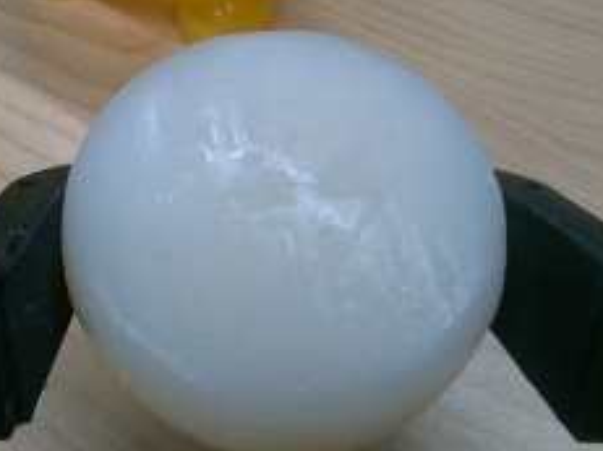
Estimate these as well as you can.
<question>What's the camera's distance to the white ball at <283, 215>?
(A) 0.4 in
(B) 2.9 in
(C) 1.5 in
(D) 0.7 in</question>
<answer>B</answer>
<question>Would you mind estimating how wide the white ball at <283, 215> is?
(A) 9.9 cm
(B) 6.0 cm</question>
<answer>B</answer>
